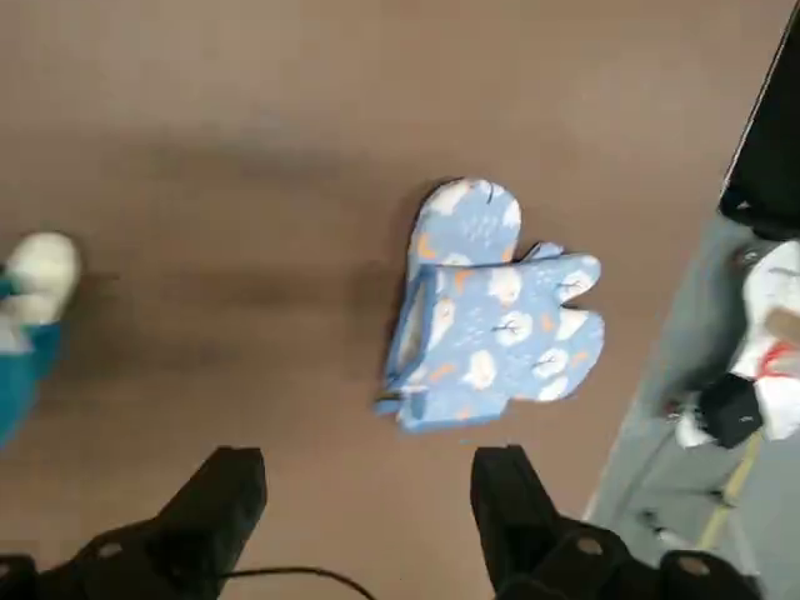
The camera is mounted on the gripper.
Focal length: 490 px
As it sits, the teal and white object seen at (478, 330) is 0.033 m tall.
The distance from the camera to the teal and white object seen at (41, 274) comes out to 0.327 m.
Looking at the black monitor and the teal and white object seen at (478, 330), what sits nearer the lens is the teal and white object.
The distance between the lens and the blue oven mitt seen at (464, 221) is 0.427 m.
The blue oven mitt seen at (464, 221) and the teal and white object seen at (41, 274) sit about 0.321 m from each other.
